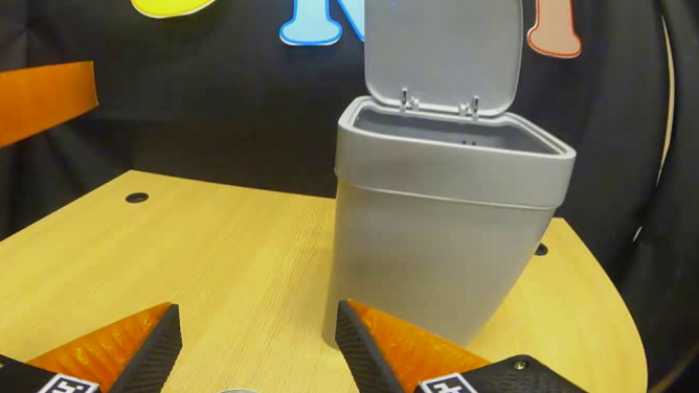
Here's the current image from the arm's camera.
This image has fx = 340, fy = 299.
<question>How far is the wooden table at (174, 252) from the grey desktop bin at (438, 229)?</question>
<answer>The wooden table at (174, 252) and the grey desktop bin at (438, 229) are 15.1 inches apart.</answer>
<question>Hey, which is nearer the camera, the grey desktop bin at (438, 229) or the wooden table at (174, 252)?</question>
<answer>Between the grey desktop bin at (438, 229) and the wooden table at (174, 252), the one closer to the camera is the grey desktop bin.</answer>
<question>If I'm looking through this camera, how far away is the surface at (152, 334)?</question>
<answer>From the lens, the surface at (152, 334) is about 4.1 inches away.</answer>
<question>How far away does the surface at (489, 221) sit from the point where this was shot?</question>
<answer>From the lens, the surface at (489, 221) is about 9.6 inches away.</answer>
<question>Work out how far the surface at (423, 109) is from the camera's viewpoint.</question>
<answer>By my estimate, the surface at (423, 109) is 15.3 inches from the camera.</answer>
